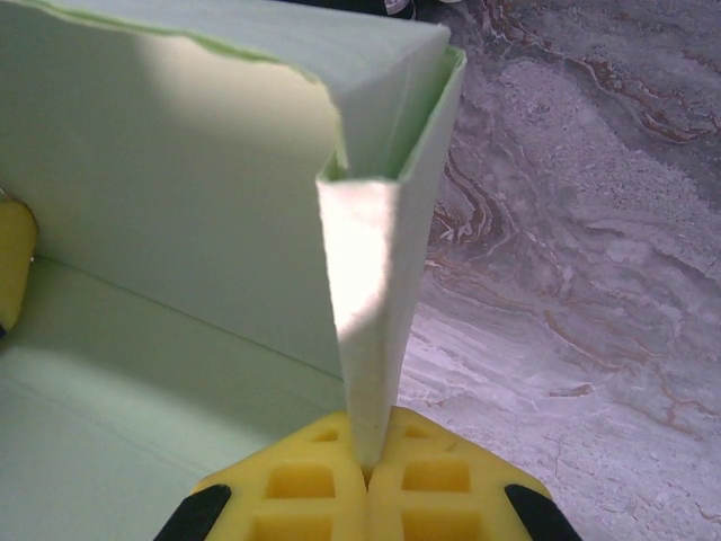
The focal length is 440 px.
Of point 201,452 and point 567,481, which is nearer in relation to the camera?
point 201,452

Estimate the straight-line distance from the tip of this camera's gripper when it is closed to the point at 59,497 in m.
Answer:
0.094

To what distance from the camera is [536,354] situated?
27.0cm

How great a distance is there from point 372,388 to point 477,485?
2.1 cm

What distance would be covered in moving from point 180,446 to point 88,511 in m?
0.028

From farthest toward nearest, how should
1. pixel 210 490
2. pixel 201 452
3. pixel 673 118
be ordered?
pixel 673 118 → pixel 201 452 → pixel 210 490

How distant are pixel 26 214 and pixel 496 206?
250 millimetres

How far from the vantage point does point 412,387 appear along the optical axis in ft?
0.935

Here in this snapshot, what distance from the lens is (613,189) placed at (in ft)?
0.904

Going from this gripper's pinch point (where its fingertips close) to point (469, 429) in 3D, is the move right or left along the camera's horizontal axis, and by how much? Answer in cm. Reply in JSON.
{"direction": "right", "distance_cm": 6.5}

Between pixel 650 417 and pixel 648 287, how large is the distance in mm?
75

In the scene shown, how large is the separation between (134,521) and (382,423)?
0.094m

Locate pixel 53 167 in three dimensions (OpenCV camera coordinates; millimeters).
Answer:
(-92, -31, 130)

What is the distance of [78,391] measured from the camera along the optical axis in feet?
0.449

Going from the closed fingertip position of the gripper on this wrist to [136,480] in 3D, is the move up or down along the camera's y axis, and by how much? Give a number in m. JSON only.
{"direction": "down", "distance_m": 0.024}

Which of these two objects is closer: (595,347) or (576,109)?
(595,347)

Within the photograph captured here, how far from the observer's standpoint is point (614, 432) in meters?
0.252

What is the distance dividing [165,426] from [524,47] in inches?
12.59

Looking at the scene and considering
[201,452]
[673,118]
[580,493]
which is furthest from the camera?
[673,118]

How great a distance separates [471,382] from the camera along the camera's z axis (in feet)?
0.907

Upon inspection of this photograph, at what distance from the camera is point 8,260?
0.450 ft

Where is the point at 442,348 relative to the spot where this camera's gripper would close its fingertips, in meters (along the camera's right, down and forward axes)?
(0.051, 0.015, 0.191)

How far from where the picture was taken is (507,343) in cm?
27.5

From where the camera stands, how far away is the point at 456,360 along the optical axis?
0.281 metres

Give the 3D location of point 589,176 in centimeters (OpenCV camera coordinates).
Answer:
(14.6, -6.1, 28.1)

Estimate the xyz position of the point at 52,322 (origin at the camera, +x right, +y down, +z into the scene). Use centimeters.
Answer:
(-10.6, 1.8, 14.9)

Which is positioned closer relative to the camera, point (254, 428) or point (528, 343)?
point (254, 428)
